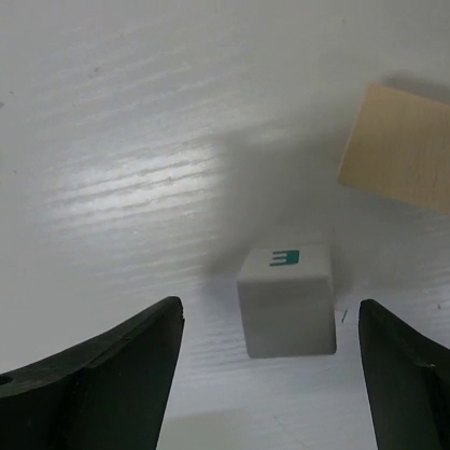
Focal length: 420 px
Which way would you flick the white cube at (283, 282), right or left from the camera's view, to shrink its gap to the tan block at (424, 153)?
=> right
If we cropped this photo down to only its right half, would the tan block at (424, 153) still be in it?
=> yes
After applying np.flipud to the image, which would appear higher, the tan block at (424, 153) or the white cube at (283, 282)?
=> the white cube
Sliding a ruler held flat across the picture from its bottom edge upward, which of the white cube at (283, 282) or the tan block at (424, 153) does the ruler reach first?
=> the white cube
